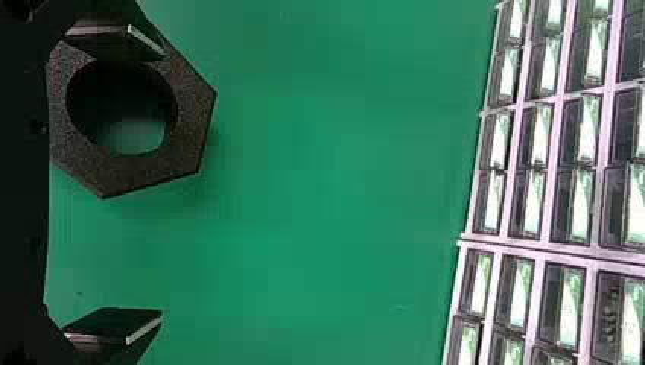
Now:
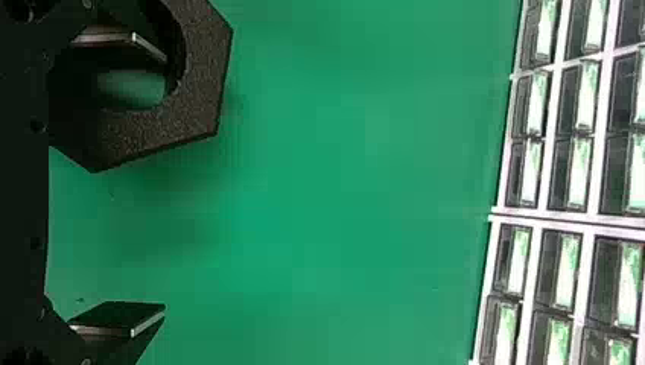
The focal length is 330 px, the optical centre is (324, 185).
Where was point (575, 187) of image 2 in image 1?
[529, 217]
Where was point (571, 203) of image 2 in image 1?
[526, 231]
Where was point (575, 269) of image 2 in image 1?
[528, 293]
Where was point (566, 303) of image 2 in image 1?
[520, 324]
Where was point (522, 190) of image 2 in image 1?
[486, 219]
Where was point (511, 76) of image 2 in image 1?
[481, 114]
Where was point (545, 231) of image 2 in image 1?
[504, 257]
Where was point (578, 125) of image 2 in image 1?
[534, 160]
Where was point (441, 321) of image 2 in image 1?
[407, 338]
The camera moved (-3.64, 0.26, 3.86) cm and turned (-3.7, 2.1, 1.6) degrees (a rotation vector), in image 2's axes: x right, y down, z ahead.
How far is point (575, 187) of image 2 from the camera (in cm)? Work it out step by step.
Match in image 1: (529, 217)
Lens distortion: small
Corrected for the turn = (529, 217) rotated by (3.7, -2.1, -1.6) degrees = (512, 190)
Parallax in x = 512 - 575 = -63 px
Pixels from centre = 512 - 324 = 188 px
Depth = (focal length * move right - pixels from centre * move ahead) / parallax = (330 * (-3.64) - 188 * 3.86) / (-63) = (-1201.2 - 725.68) / (-63) = -1926.88 / (-63) = 30.6 cm
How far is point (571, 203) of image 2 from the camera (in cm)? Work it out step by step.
Match in image 1: (526, 231)
Lens distortion: small
Corrected for the turn = (526, 231) rotated by (3.7, -2.1, -1.6) degrees = (509, 203)
Parallax in x = 509 - 571 = -62 px
Pixels from centre = 509 - 324 = 185 px
Depth = (focal length * move right - pixels from centre * move ahead) / parallax = (330 * (-3.64) - 185 * 3.86) / (-62) = (-1201.2 - 714.1) / (-62) = -1915.3 / (-62) = 30.9 cm
